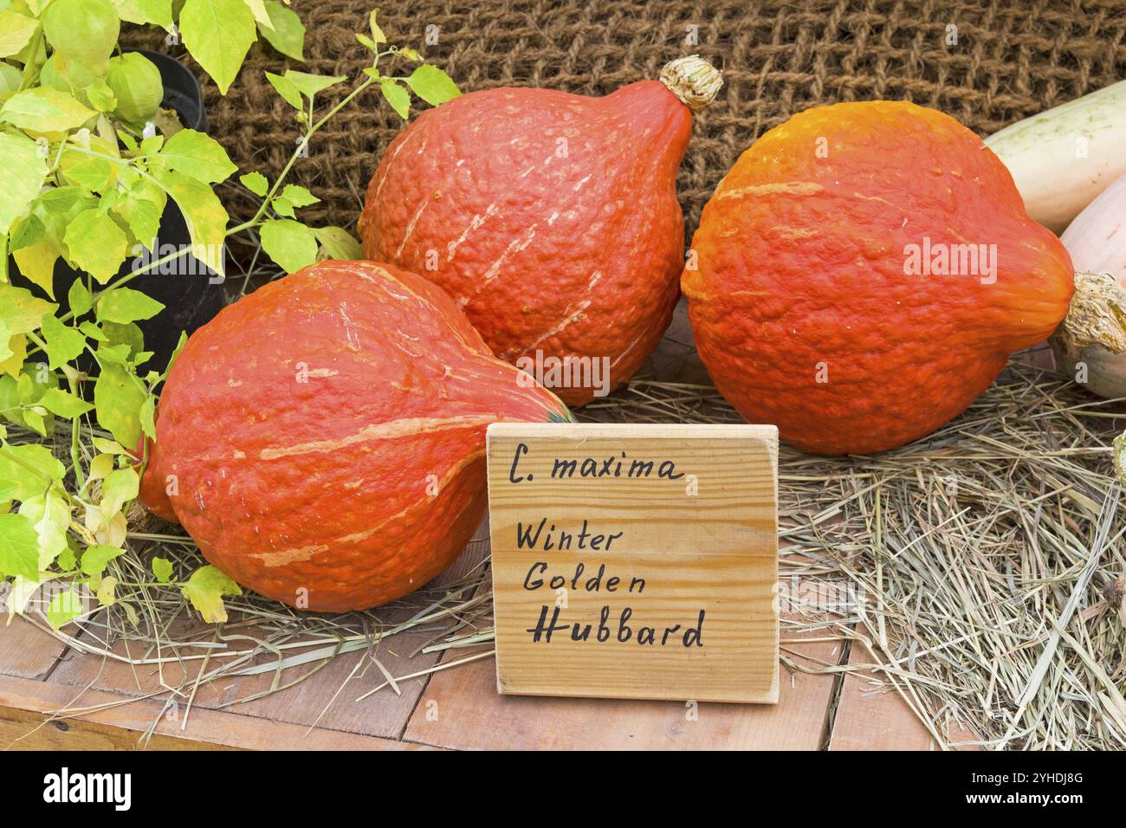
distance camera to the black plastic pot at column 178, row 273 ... 1.116 m
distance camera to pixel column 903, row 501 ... 1.063 m
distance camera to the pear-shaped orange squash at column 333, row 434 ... 0.932 m
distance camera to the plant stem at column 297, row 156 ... 1.164 m
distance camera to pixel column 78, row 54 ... 0.966 m
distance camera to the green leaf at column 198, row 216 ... 0.956 m
